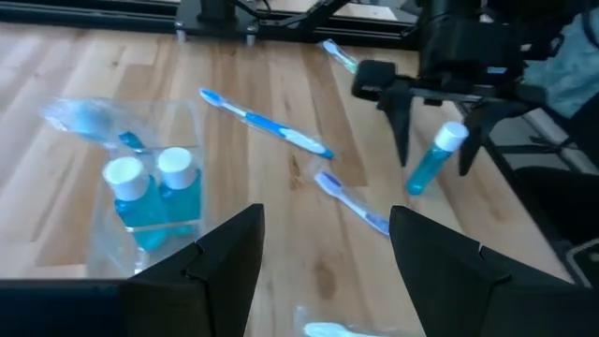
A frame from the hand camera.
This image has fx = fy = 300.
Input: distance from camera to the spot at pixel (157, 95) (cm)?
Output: 38.6 cm or so.
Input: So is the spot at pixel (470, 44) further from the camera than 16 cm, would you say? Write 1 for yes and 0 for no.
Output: 1
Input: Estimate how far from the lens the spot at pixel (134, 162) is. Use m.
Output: Depth: 0.198 m.
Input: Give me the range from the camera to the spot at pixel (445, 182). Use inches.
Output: I'd estimate 14.1 in.
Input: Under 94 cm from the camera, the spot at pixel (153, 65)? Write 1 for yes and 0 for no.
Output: 1
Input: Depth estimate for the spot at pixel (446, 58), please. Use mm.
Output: The camera is 277 mm from the spot at pixel (446, 58).
